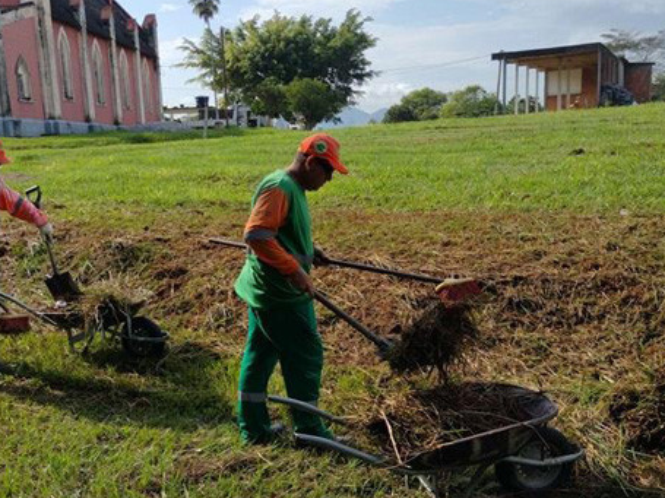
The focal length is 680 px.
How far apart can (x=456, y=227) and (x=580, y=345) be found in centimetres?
233

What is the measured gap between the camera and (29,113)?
101 feet

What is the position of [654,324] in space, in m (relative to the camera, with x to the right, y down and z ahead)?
(2.38, 0.57, 5.20)

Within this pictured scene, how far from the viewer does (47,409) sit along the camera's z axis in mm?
4617

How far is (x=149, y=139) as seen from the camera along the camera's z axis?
2703 cm

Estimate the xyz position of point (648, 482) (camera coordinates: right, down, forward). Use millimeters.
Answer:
(1668, 1241, 3688)

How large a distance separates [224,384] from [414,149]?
10.6 meters

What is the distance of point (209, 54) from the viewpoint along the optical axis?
188 ft

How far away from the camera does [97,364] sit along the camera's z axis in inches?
215

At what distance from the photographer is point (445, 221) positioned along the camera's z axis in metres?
7.48

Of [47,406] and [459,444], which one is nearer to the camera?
[459,444]

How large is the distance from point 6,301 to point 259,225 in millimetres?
3799

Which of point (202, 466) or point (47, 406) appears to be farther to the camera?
point (47, 406)

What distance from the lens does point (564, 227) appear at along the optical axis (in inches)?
271

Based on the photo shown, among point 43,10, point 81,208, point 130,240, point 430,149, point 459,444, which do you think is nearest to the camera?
point 459,444

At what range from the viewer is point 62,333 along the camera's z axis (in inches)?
241

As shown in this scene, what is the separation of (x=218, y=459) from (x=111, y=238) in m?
4.49

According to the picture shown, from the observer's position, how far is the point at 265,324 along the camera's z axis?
12.8ft

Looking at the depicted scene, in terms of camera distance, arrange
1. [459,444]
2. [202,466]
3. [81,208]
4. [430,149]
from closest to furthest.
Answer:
[459,444] < [202,466] < [81,208] < [430,149]

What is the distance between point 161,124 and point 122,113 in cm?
646

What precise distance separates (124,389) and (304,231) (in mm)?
2098

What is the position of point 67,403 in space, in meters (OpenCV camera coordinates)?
(-1.89, 1.11, 4.74)

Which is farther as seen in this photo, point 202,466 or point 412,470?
point 202,466
